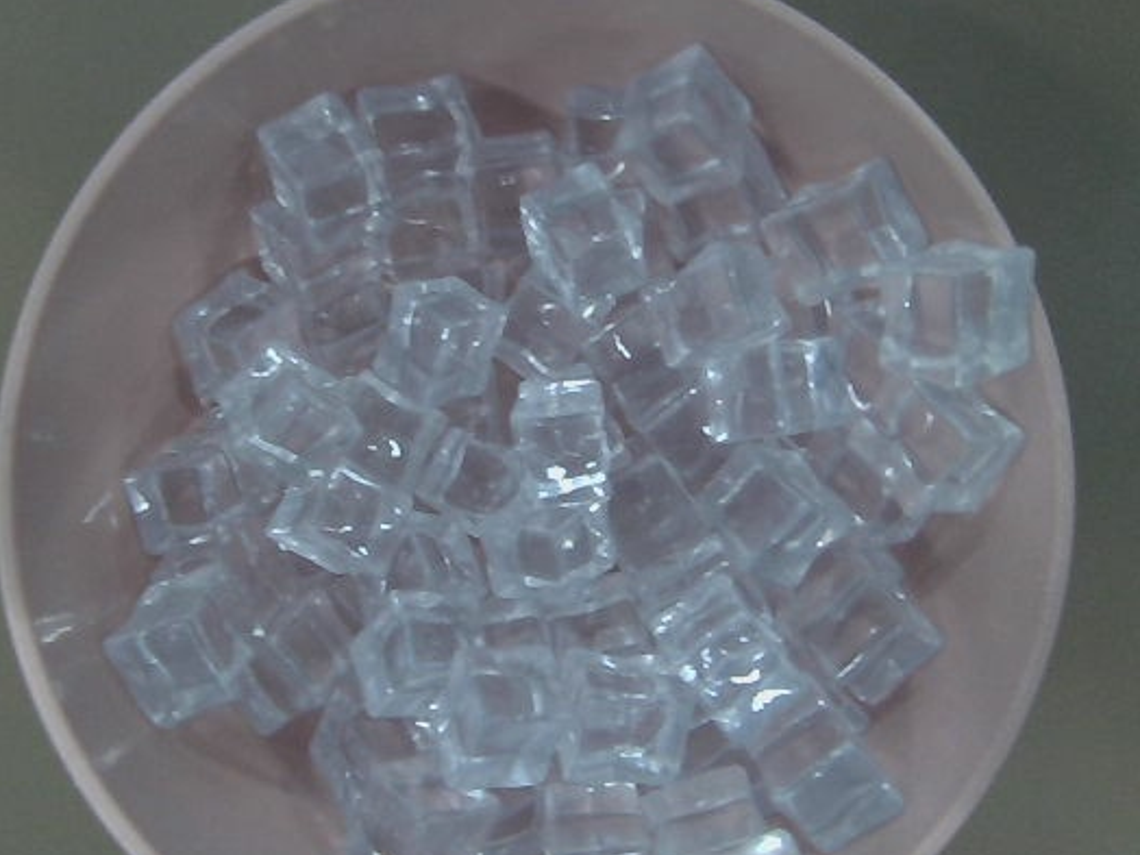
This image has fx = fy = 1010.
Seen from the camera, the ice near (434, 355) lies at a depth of 23.7 cm.
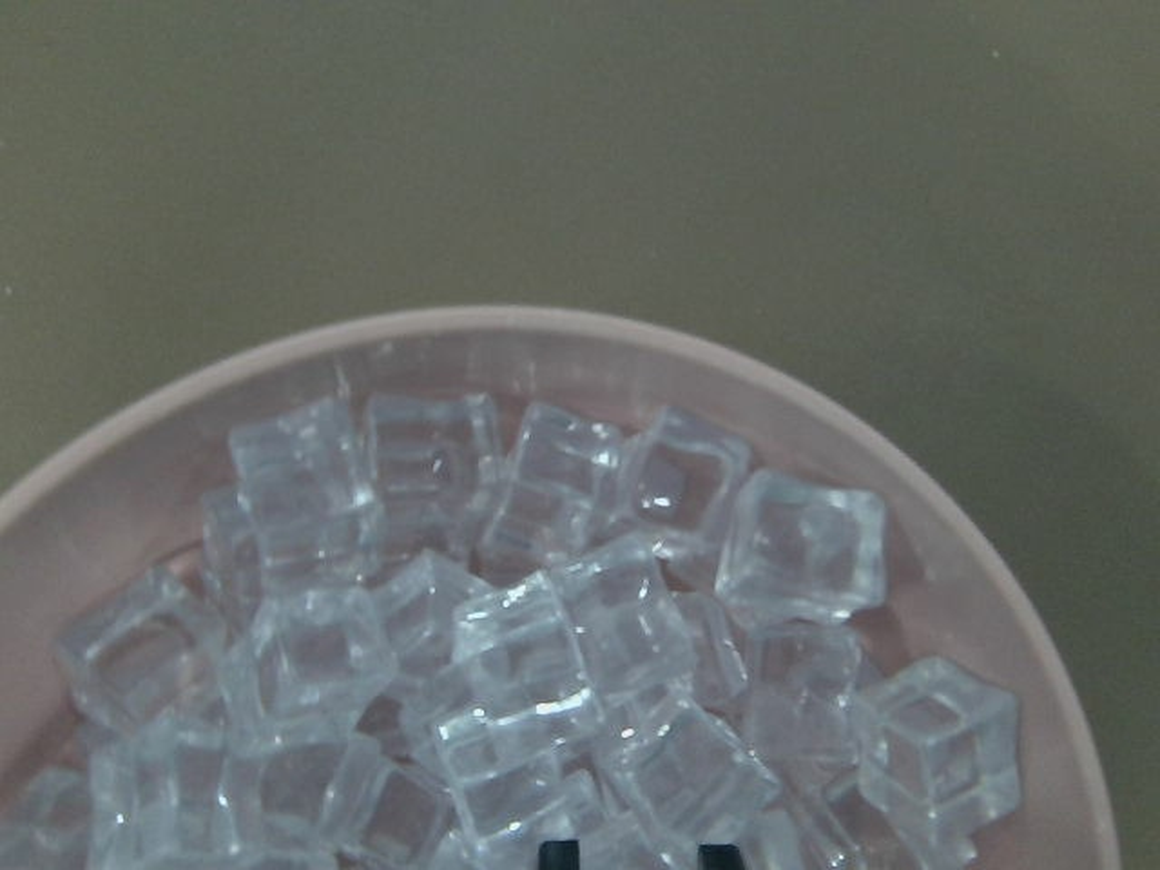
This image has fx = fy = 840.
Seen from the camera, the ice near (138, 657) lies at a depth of 15.4 cm.
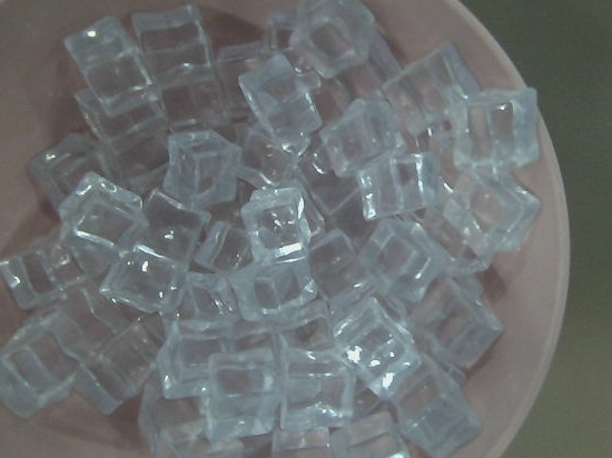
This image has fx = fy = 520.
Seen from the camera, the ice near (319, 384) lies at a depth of 18.0 cm.
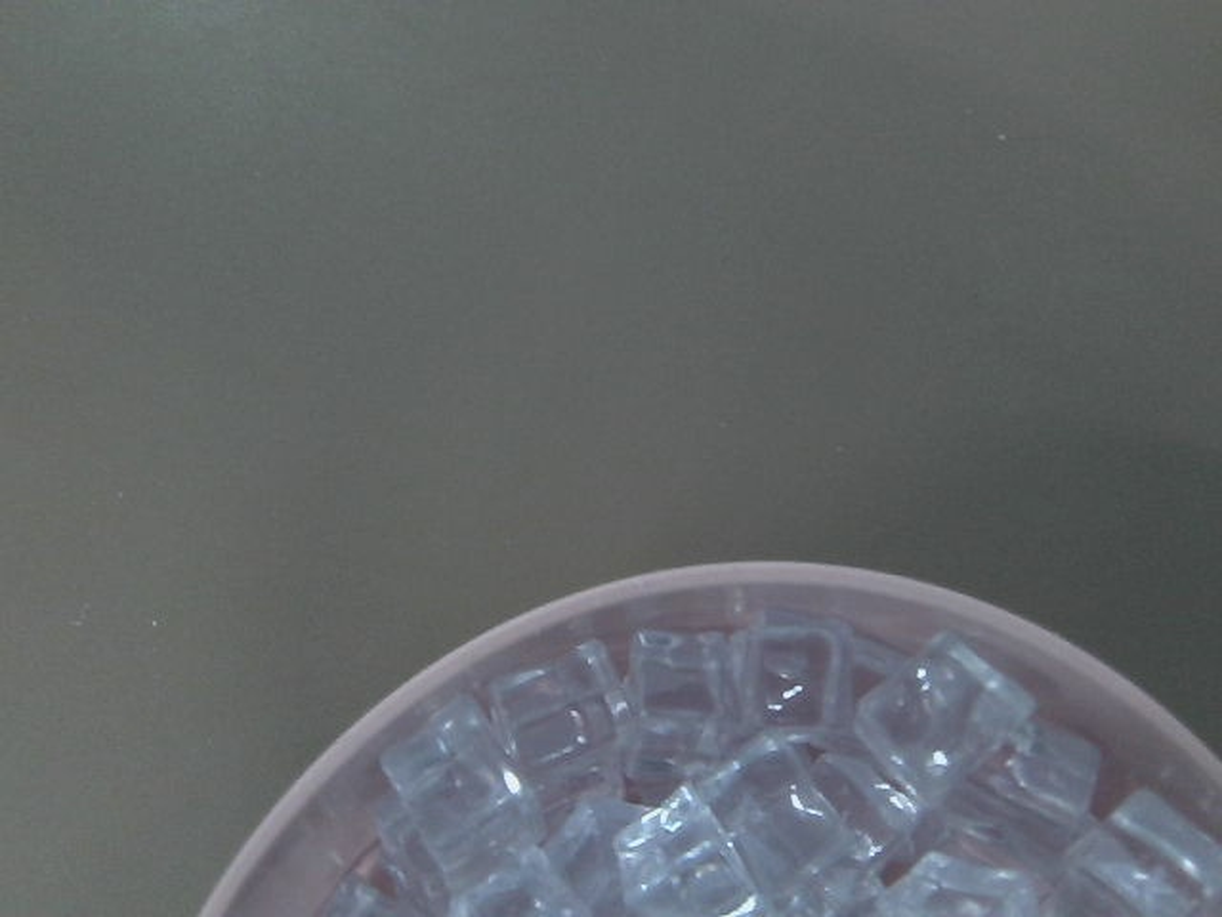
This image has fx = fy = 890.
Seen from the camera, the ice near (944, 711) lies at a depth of 16.7 cm.
